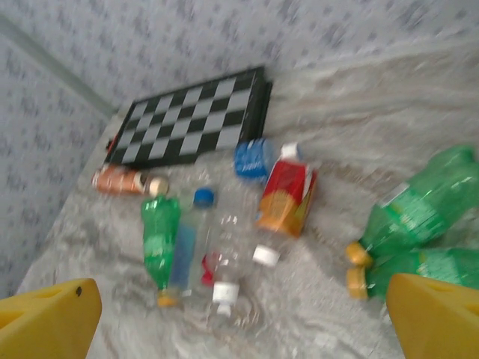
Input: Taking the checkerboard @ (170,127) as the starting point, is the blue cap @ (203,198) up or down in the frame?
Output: down
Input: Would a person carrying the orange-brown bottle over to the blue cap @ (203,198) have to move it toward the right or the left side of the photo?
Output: right
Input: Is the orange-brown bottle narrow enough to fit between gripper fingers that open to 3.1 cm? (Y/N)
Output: N
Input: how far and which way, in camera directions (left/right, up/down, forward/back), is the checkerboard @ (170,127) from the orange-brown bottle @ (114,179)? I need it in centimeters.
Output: 10.1 cm to the right, 10.4 cm up, 2.5 cm forward
